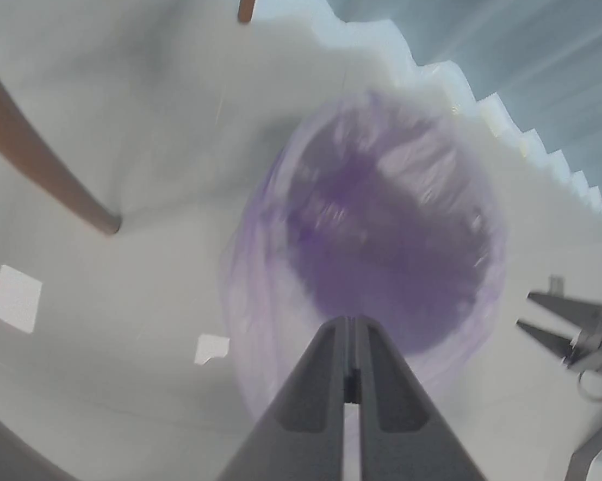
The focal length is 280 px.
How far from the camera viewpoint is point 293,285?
18.9 cm

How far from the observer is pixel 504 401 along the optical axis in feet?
1.83

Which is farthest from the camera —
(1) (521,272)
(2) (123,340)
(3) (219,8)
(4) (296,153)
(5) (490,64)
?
(1) (521,272)

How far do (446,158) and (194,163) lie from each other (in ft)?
1.12

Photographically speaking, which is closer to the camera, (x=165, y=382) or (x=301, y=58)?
(x=165, y=382)

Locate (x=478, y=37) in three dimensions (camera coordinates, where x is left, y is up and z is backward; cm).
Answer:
(-42.4, 47.8, -47.4)

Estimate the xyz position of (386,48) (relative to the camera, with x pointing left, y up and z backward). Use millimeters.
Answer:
(-195, 448, -541)

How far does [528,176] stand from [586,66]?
1.240 feet

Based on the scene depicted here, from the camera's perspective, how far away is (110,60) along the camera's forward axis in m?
0.36

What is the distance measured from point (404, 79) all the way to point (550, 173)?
69.0cm

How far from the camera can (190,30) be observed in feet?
1.31

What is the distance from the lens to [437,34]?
43.3 cm

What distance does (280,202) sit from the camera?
188 millimetres

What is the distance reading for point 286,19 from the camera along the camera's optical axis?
0.46 meters

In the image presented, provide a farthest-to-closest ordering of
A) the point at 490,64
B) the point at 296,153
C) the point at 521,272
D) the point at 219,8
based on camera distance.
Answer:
the point at 521,272, the point at 490,64, the point at 219,8, the point at 296,153

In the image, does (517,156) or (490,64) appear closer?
(490,64)

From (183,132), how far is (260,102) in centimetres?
13.7

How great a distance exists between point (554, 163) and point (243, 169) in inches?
42.73

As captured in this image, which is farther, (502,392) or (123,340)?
(502,392)

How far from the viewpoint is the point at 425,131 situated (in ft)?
0.79

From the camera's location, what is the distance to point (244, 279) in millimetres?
201

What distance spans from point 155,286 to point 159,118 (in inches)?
9.56

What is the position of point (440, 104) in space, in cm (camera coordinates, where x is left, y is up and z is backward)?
(-34.1, 32.7, -58.2)
